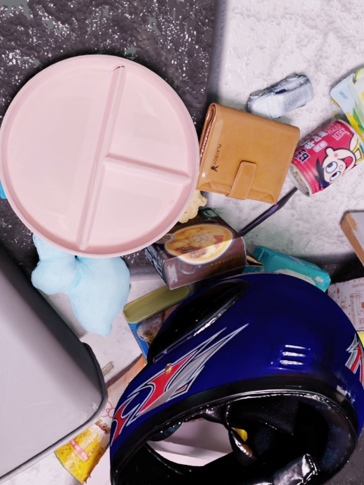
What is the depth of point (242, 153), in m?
0.76
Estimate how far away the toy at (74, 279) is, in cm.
77.6
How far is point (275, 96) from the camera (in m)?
0.77
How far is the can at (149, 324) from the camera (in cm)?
85.5
